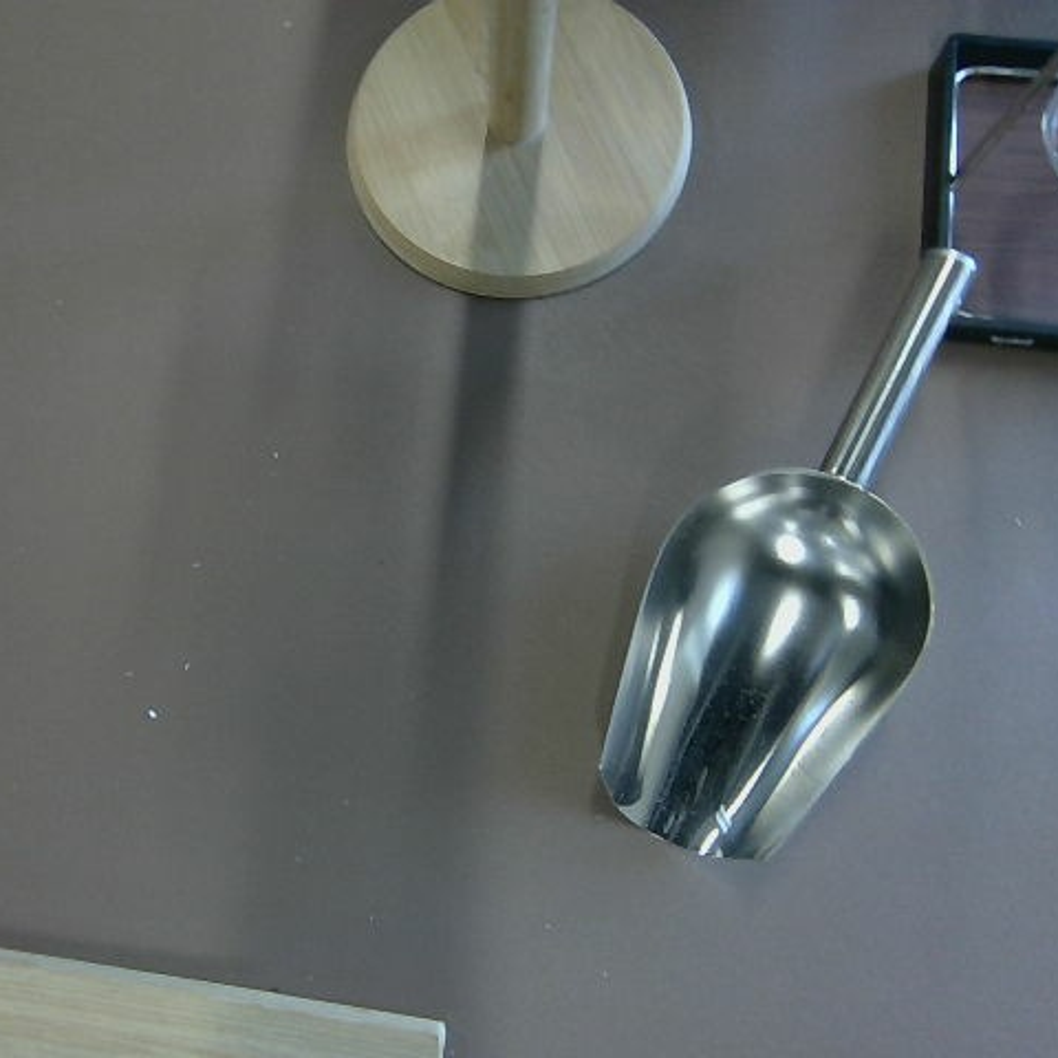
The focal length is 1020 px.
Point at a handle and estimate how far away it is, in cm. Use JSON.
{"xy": [933, 298], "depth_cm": 36.7}
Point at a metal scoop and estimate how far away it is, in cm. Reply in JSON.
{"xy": [781, 633], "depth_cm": 37.6}
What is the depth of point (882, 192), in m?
0.437
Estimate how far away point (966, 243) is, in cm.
42.4
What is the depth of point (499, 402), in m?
0.433
